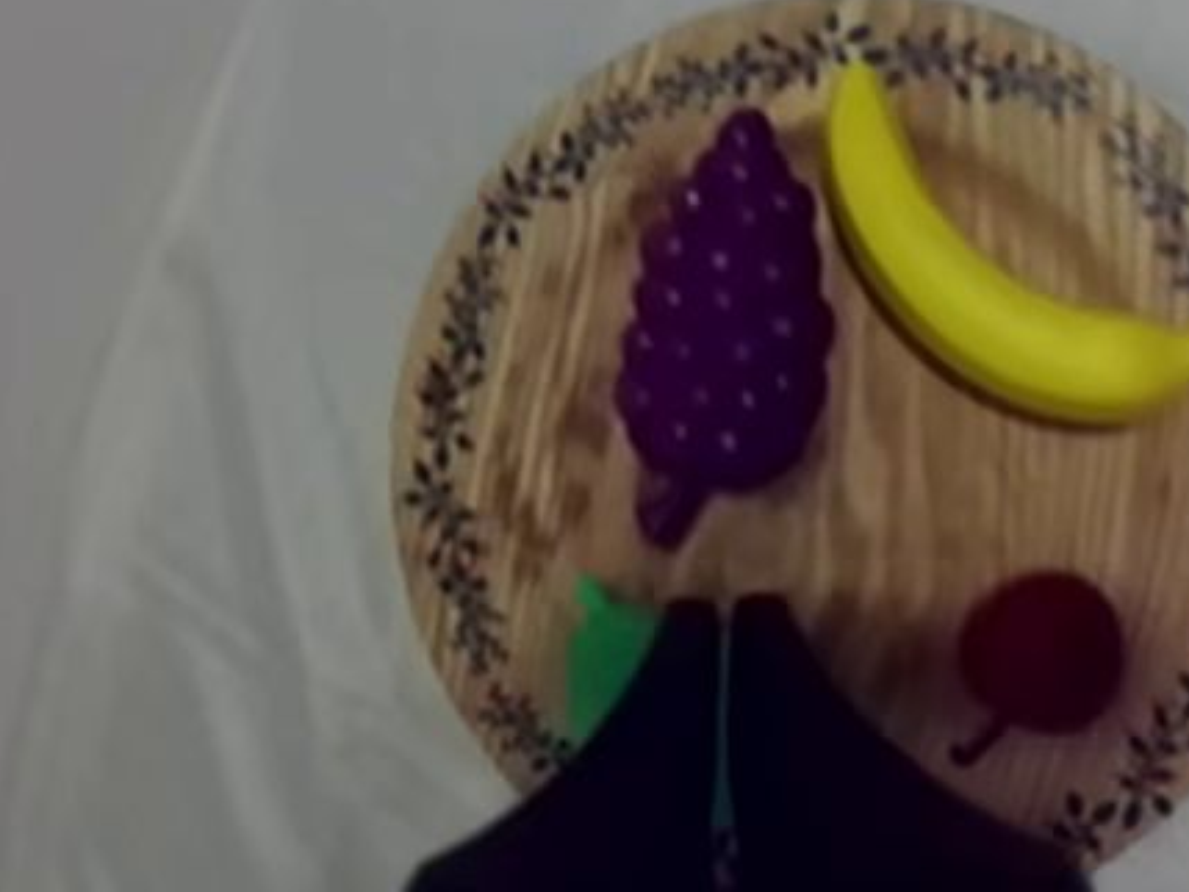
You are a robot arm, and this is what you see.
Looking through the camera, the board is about 350 millimetres away.
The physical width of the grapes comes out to 65 millimetres.
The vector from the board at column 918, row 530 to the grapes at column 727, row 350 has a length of 88 millimetres.
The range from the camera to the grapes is 336 millimetres.
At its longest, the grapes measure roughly 132 millimetres.
